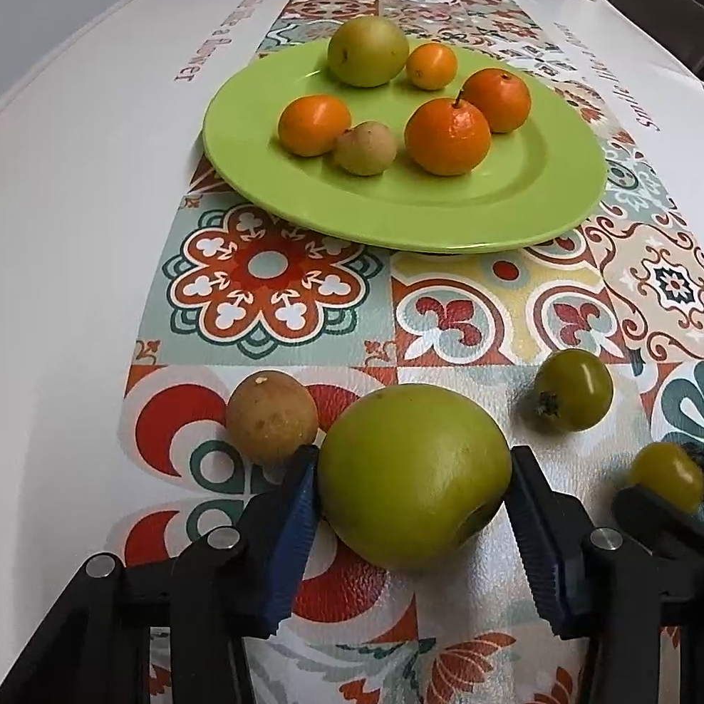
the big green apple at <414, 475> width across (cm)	5
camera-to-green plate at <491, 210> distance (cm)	18
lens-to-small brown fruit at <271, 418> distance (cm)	11
